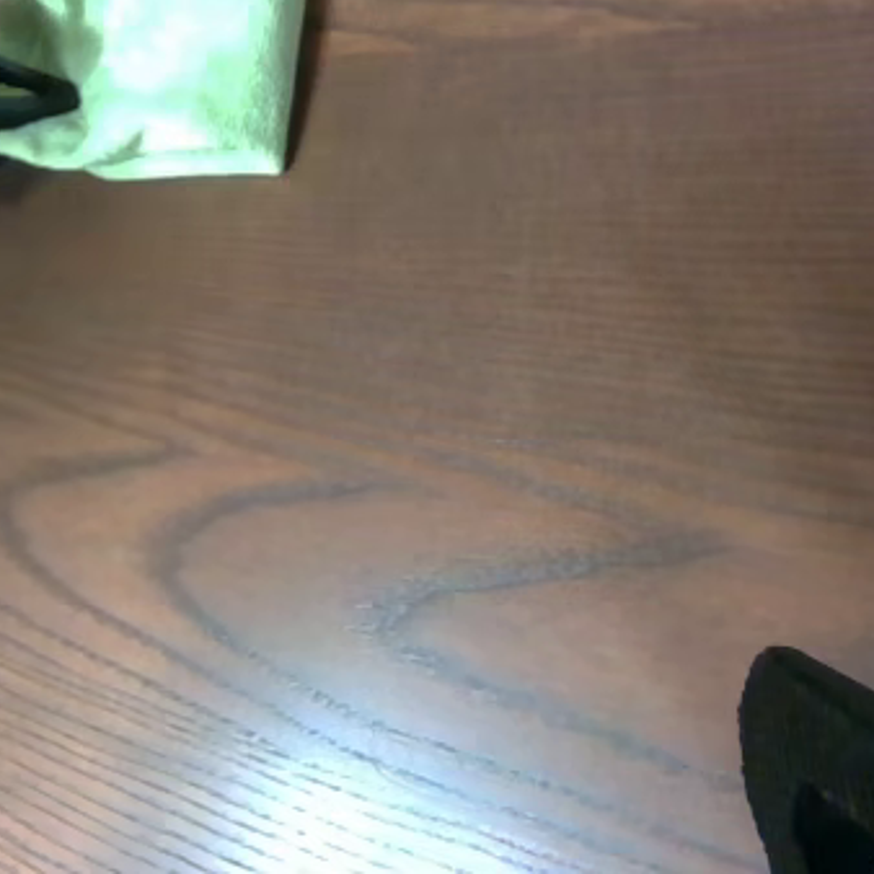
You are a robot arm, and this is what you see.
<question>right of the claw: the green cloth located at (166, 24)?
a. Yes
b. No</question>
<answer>b. No</answer>
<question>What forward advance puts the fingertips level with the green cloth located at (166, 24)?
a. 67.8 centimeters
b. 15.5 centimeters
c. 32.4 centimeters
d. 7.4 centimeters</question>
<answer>c. 32.4 centimeters</answer>
